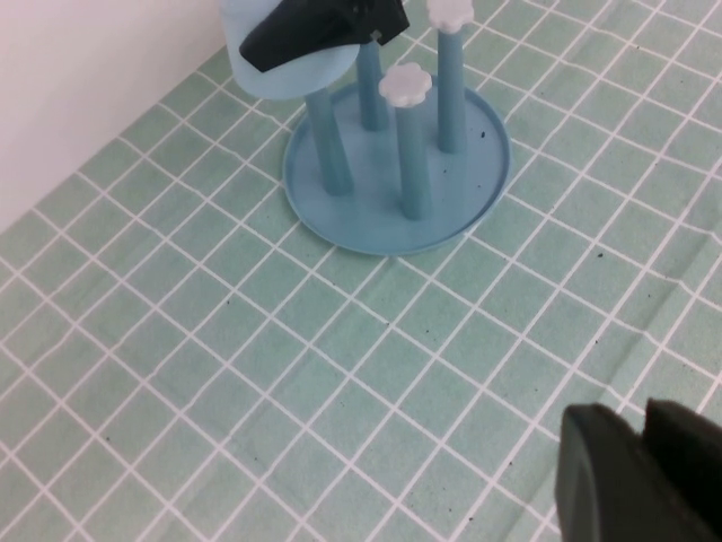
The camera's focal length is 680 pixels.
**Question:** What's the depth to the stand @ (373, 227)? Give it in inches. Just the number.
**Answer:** 21.0

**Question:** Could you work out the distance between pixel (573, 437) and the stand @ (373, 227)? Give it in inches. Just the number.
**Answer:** 17.0

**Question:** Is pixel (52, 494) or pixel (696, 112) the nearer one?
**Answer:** pixel (52, 494)

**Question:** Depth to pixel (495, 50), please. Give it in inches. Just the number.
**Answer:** 24.0

